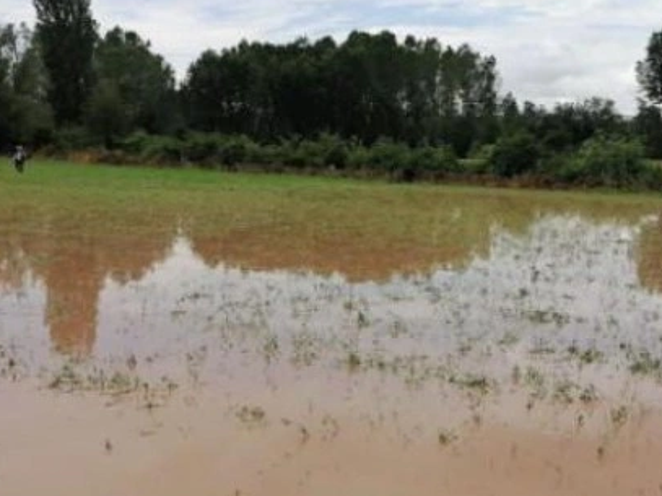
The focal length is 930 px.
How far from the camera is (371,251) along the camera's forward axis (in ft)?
54.4

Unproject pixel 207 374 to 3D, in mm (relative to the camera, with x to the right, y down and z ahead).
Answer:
(-1054, 1081, 7960)

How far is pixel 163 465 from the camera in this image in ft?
19.0

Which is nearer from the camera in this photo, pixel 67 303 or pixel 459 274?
pixel 67 303

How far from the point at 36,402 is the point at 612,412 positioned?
4.35m

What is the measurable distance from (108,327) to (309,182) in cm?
2755

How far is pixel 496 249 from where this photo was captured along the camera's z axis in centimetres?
1726

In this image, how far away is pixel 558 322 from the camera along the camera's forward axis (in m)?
10.5

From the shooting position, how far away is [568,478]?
18.7ft

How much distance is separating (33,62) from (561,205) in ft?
155

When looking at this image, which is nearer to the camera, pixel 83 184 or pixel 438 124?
pixel 83 184

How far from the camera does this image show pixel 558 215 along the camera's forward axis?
2491 cm

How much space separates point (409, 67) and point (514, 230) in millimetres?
56291

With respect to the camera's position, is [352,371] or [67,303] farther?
[67,303]

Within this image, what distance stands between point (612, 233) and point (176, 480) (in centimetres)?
1662

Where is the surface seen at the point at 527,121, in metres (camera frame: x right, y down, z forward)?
(15.58, -10.05, 73.24)

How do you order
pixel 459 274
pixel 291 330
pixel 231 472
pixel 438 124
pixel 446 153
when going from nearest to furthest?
1. pixel 231 472
2. pixel 291 330
3. pixel 459 274
4. pixel 446 153
5. pixel 438 124

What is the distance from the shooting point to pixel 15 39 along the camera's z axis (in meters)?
75.3

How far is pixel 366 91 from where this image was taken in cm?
7248

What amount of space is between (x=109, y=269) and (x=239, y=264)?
2055mm

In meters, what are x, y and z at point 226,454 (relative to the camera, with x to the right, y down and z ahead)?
(-0.67, 1.33, 6.01)

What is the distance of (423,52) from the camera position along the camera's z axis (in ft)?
258

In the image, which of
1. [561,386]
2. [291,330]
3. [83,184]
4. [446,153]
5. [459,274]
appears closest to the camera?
[561,386]
